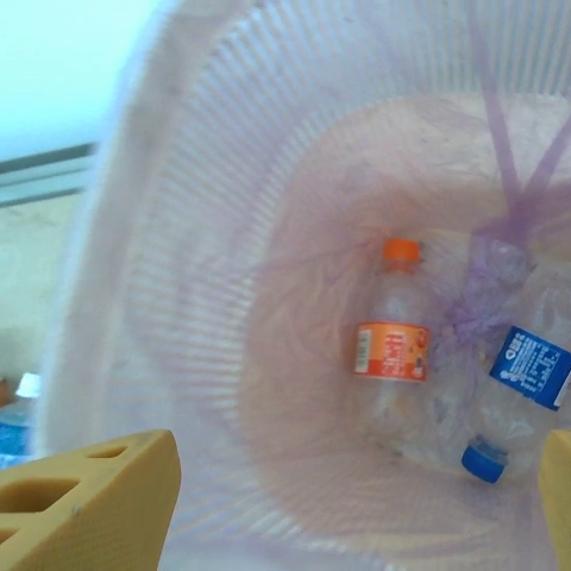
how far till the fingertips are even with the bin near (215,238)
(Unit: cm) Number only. 12.5
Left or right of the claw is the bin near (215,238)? left
